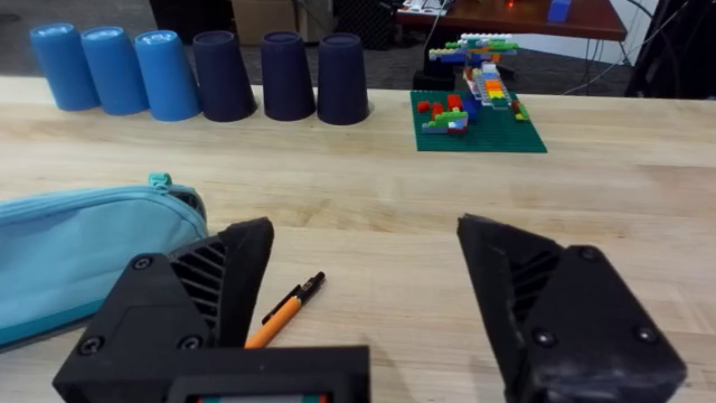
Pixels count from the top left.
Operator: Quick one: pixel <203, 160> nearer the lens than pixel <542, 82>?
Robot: yes
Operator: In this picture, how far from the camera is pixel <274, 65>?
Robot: 52.7 centimeters
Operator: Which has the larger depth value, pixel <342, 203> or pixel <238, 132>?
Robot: pixel <238, 132>
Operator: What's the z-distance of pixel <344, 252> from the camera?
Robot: 38.2 centimeters
